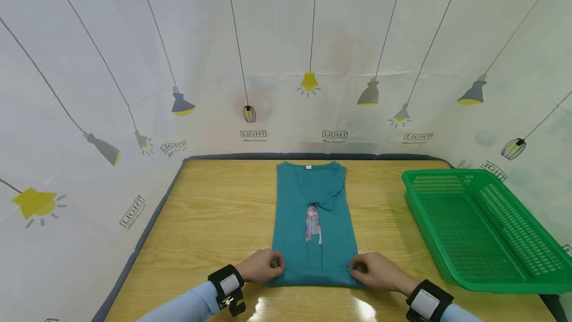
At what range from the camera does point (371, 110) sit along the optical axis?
713 millimetres

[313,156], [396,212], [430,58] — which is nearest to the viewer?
[430,58]

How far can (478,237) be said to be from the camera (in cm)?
61.6

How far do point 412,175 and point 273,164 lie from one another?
1.527ft

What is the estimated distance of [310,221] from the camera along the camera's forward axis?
668 mm

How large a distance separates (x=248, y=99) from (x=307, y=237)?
0.493m

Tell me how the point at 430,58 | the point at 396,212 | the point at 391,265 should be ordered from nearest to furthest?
the point at 391,265, the point at 430,58, the point at 396,212

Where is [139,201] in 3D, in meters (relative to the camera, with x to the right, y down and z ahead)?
(-0.392, 0.120, 0.603)

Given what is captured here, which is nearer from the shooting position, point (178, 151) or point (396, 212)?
point (396, 212)

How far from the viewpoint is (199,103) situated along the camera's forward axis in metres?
0.678

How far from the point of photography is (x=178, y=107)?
0.661 meters

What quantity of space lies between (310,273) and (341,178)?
0.352 metres

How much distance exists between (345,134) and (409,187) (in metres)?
0.285

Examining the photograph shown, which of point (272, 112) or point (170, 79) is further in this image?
point (272, 112)

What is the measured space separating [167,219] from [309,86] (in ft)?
2.060

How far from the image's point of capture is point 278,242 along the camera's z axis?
623 mm

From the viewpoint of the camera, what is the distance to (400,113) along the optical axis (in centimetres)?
72.0

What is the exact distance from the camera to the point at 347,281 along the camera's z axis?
53.9cm

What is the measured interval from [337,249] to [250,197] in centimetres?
32.0

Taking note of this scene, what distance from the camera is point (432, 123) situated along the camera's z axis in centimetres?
73.2

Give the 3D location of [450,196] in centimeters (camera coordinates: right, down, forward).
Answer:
(51.1, 12.0, 69.5)

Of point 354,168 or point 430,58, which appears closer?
point 430,58

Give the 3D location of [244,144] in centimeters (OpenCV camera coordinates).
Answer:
(-15.3, -6.9, 84.6)
